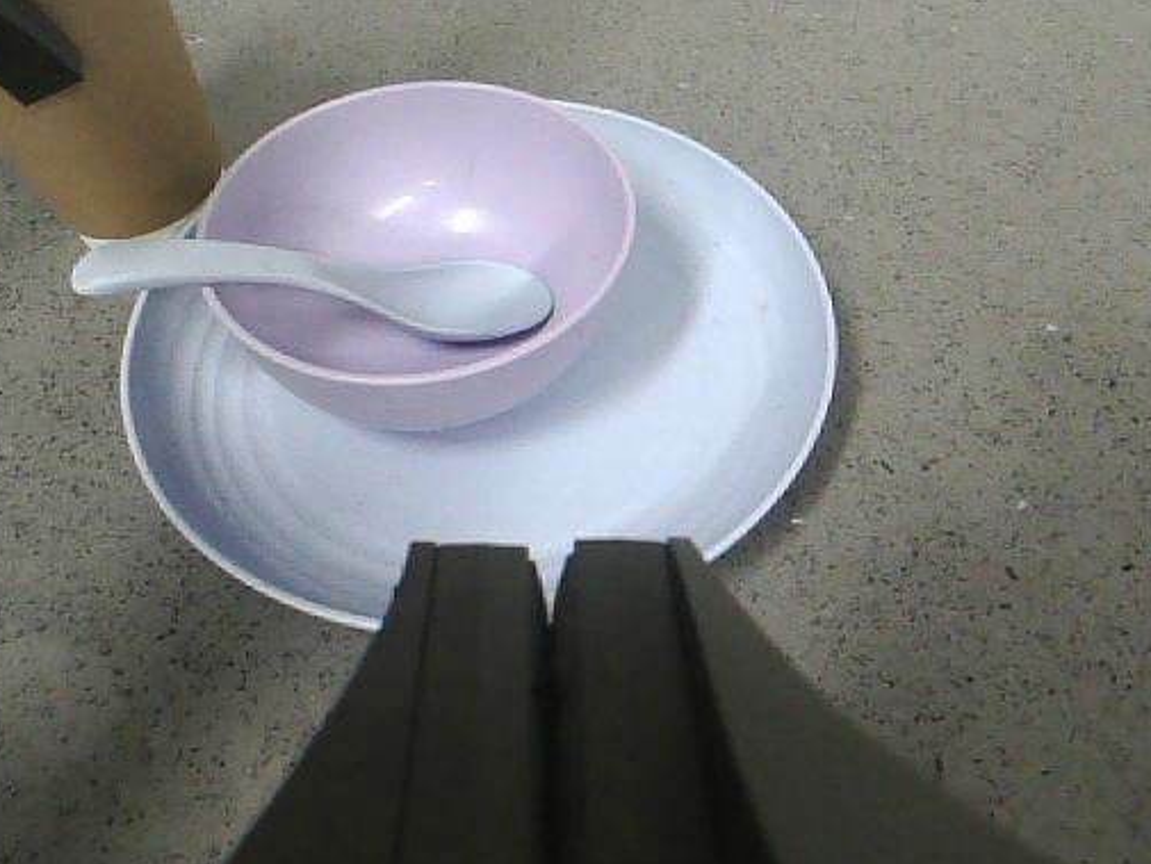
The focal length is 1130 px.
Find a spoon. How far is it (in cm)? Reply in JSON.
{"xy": [470, 297], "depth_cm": 38.5}
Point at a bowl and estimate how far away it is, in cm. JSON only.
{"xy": [409, 172], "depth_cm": 40.1}
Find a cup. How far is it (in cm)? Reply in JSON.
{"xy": [121, 149], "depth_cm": 36.9}
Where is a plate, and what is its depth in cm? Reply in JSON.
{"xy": [689, 416], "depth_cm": 35.9}
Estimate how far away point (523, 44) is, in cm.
51.1
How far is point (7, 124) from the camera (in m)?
0.35
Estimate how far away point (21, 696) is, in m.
0.31
